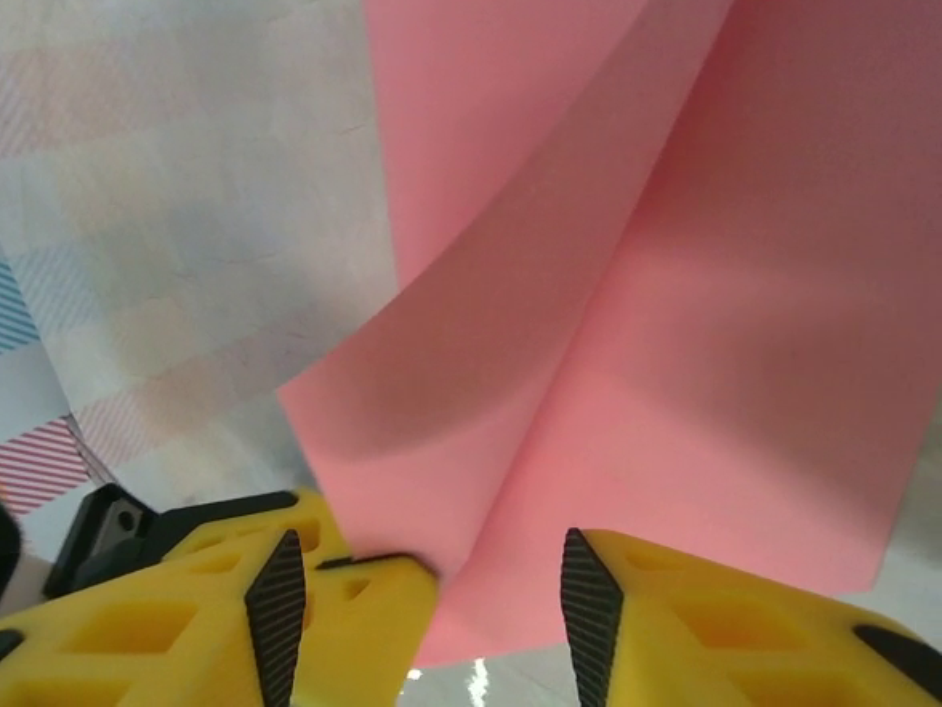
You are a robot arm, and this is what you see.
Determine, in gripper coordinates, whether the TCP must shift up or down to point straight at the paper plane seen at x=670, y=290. You'd move up.
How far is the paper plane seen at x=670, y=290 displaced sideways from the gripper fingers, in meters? Estimate: 0.037 m to the right.
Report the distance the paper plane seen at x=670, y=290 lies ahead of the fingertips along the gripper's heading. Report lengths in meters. 0.022 m more.
